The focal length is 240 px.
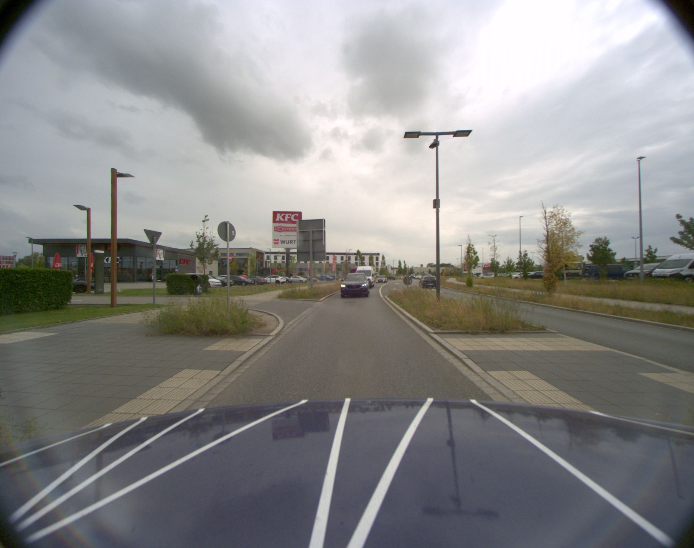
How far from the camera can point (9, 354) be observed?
4.69 m

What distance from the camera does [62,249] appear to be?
37770 mm

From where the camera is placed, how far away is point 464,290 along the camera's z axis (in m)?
22.2

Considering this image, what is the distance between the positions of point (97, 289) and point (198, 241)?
694 cm

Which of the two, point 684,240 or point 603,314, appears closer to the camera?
point 603,314

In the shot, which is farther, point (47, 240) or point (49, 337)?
point (47, 240)

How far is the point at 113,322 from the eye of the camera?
7654 mm

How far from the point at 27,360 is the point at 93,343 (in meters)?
1.15

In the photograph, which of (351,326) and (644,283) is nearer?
(351,326)

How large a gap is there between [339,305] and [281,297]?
439 centimetres

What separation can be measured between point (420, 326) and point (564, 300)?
1014 cm

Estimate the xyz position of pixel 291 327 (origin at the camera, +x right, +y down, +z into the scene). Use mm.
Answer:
(-1818, 1627, 7850)

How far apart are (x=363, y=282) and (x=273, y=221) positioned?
58.7 m

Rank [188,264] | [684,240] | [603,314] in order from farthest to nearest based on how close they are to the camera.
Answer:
[188,264] > [684,240] > [603,314]

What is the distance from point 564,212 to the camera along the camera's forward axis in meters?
20.6

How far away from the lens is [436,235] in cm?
948

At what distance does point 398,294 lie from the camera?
14.3 m

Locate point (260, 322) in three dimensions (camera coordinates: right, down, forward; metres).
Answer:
(-3.07, 1.58, 8.49)

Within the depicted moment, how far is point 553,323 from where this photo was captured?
7.96 metres

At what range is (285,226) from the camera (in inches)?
2727

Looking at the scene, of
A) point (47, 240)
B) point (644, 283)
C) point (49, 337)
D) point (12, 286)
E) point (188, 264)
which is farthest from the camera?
point (188, 264)

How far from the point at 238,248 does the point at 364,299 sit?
69361 mm

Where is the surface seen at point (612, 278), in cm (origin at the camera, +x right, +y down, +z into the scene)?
(2574, 18, 2379)
